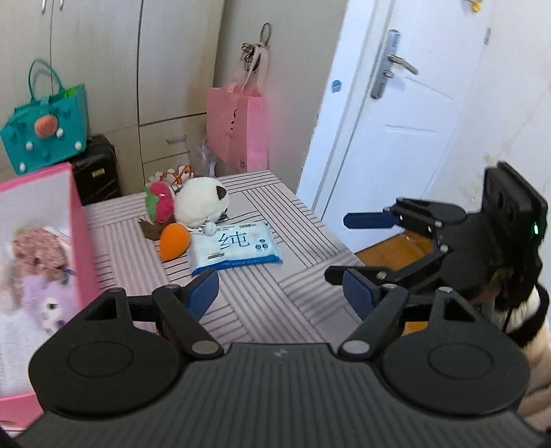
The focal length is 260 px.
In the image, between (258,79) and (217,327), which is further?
(258,79)

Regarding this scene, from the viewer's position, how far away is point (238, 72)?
2.621 ft

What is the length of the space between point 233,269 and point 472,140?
134.9cm

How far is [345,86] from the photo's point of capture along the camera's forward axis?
1.948ft

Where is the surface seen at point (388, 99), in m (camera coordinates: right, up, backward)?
(0.345, 0.355, -0.693)

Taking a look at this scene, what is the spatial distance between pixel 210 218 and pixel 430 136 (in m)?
1.05

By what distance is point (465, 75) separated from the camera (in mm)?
812

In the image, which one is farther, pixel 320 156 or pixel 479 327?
pixel 320 156

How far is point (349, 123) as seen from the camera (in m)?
0.69

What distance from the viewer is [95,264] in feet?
0.92

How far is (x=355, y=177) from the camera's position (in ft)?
2.86

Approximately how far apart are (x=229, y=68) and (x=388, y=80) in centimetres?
63.0

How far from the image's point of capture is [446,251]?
17.8 centimetres

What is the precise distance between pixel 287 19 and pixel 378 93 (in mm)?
351

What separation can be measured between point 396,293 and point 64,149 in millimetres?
931

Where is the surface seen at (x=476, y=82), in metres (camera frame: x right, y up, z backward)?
(0.996, 0.656, -0.873)

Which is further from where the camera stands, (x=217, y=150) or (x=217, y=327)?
(x=217, y=150)

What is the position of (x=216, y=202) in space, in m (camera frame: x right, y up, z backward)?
(-0.085, 0.015, -0.350)

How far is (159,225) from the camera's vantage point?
339mm

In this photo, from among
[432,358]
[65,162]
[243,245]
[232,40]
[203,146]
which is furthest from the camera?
[203,146]

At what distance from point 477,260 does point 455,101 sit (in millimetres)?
1132

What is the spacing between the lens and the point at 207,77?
1.00 metres

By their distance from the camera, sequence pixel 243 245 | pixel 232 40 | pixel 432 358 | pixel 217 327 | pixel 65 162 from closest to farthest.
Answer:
pixel 432 358
pixel 217 327
pixel 243 245
pixel 65 162
pixel 232 40
